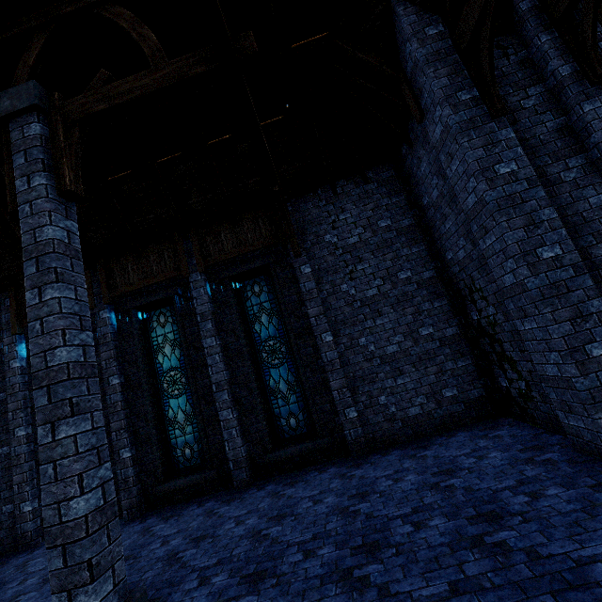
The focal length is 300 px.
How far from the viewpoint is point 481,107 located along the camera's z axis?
16.5 feet

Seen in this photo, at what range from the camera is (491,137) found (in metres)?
4.92

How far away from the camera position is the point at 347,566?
3.55 m

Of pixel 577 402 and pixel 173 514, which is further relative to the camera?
pixel 173 514

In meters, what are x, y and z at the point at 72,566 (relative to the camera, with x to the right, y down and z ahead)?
(-2.29, 2.67, 3.02)

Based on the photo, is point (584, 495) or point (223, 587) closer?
point (584, 495)

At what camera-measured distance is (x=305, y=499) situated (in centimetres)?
571

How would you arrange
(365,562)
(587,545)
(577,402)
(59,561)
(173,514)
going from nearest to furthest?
(587,545) → (59,561) → (365,562) → (577,402) → (173,514)

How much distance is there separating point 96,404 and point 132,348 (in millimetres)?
5593

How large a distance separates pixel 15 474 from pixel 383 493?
9.79 metres

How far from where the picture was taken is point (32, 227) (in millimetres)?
3908

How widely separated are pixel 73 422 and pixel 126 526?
5.87 meters

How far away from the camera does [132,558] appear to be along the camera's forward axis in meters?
5.46

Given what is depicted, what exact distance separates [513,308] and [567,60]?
4.21 metres

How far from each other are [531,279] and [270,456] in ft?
22.0

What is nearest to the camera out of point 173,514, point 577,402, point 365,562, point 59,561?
point 59,561

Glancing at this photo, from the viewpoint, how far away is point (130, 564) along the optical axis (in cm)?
523

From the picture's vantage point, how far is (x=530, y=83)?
5.32 m

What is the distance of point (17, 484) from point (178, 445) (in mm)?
4395

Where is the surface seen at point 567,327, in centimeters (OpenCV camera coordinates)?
(376, 38, 425)

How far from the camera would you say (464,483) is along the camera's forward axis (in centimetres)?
461

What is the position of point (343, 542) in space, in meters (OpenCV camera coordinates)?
(0.57, 3.24, 4.04)
